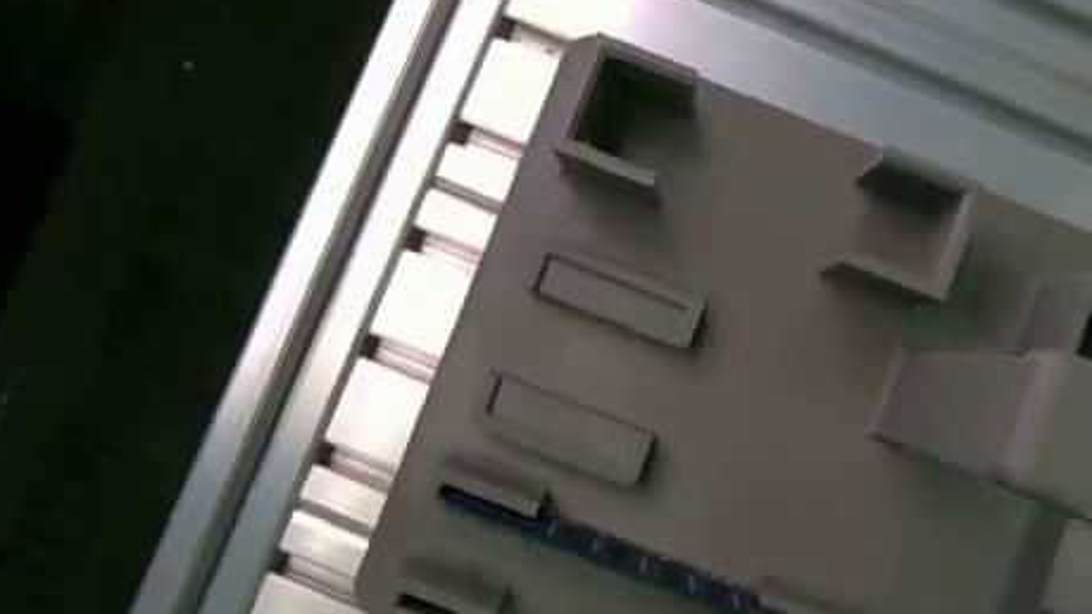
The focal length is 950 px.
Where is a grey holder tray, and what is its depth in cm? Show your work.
Pixel: (764, 367)
Edge pixels: (462, 316), (1046, 545)
Size in pixels = √((1046 - 462)² + (545 - 316)²) = 627 px
True size ≈ 21.2 cm
Depth = focal length × true size / size in pixels = 950 × 21.2 / 627 = 32.1 cm
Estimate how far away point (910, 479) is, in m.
0.318
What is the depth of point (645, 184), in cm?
28.2
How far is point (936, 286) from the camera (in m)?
0.280
